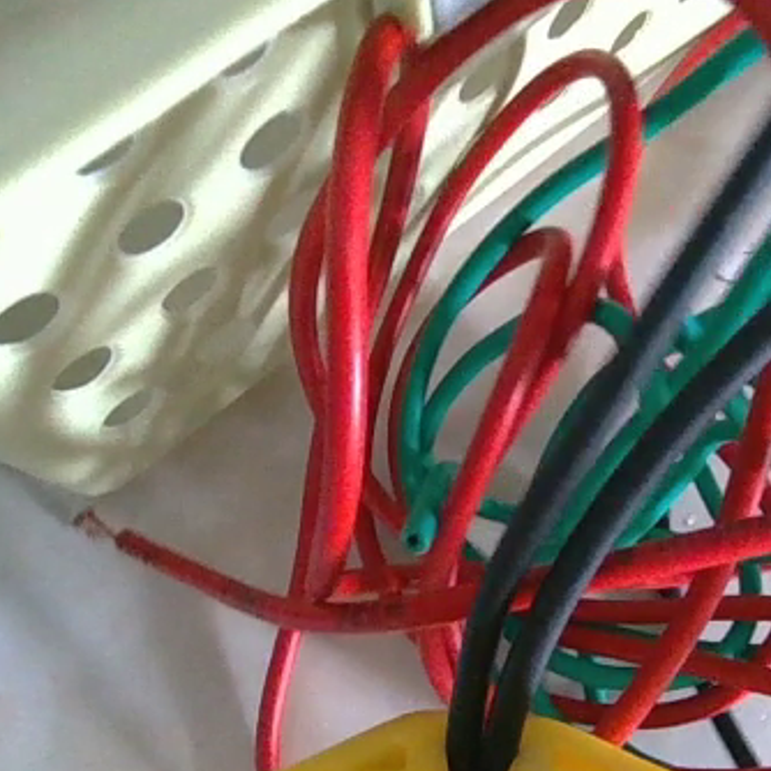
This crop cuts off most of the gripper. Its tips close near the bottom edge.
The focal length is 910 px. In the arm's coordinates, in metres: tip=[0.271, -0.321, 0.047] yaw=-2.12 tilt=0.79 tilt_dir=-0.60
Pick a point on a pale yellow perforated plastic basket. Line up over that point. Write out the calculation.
Pale yellow perforated plastic basket: pixel (40, 98)
Going straight down, the gripper lands at: (463, 762)
Error right in the image ≈ -0.031 m
Error up in the image ≈ 0.041 m
Image right, in the arm's axes = (cos(yaw), sin(yaw)) = (cos(-2.12), sin(-2.12)) = (-0.522, -0.853)
Image up, in the arm's axes = (-sin(yaw), cos(yaw)) = (0.853, -0.522)
Move = error right · image right + error up · image up = -0.031 · (-0.522, -0.853) + 0.041 · (0.853, -0.522) = (0.051, 0.005) m
Goal = tip + move = (0.271, -0.321) + (0.051, 0.005) = (0.322, -0.316) m
Distance to move = √(0.051² + 0.005²) = 0.051 m
Lined up already (within 0.02 m)? 0.051 ≥ 0.02, so no
